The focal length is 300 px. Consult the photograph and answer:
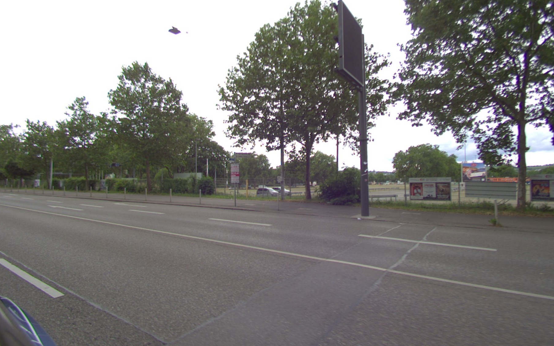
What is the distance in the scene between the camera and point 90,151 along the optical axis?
35858 mm

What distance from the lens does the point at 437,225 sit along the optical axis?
35.2ft

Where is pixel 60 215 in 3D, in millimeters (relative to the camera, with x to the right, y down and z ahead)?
(-9330, 1772, 12919)

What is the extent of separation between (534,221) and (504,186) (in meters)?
3.92

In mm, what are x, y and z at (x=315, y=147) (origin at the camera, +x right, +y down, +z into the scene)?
(2594, -1685, 20722)

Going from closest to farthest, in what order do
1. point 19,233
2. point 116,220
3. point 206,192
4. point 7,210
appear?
1. point 19,233
2. point 116,220
3. point 7,210
4. point 206,192

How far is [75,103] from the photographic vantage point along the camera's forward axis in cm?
3623

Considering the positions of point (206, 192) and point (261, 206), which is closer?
point (261, 206)

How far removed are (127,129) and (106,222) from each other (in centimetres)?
1912

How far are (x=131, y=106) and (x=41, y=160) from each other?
2532cm

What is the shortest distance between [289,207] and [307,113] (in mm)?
5085

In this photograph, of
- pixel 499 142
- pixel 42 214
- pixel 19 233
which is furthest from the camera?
pixel 499 142

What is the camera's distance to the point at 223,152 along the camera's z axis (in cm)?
5248

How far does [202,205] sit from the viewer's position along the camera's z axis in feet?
61.8

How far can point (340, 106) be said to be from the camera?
50.4ft

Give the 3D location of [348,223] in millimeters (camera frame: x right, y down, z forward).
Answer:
(2541, 1756, 10980)

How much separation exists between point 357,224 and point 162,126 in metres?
26.2

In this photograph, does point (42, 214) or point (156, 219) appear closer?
point (156, 219)

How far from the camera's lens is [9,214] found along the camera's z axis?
13371 millimetres

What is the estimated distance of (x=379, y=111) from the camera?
16.4 m

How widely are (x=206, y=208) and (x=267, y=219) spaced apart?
702 centimetres

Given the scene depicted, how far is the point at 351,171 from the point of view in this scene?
1810 cm
